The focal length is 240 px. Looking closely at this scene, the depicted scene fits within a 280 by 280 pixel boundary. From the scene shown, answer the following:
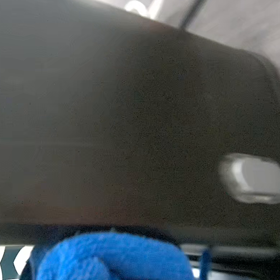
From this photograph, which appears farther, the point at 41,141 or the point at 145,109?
the point at 145,109

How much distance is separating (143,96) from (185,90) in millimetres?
22

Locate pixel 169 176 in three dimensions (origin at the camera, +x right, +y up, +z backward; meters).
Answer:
(0.010, -0.013, -0.091)

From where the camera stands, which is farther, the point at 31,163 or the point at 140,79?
the point at 140,79

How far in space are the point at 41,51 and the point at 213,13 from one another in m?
0.151

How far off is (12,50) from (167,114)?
2.47 inches

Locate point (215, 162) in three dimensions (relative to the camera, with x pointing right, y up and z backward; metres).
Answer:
(0.029, -0.009, -0.103)

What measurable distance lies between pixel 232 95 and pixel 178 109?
0.034 meters

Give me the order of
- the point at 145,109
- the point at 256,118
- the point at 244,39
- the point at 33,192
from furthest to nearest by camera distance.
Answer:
the point at 244,39, the point at 256,118, the point at 145,109, the point at 33,192

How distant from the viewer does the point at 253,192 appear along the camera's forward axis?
10.4cm

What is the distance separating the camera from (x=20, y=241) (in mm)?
63

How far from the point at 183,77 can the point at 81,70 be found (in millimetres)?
47

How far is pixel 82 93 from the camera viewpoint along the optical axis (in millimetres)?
88

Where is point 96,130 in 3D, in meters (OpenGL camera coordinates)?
(-0.016, 0.003, -0.084)

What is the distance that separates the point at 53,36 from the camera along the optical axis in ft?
0.301

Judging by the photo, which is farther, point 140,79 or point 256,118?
point 256,118

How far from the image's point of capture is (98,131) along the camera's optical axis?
0.085 m

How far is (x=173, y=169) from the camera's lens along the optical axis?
0.093 m

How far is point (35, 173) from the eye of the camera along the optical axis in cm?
6.9

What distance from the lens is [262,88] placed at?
0.451 ft

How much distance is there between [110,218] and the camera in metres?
0.073

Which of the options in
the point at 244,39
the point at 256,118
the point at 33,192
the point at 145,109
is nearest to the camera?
the point at 33,192

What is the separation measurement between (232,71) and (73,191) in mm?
99
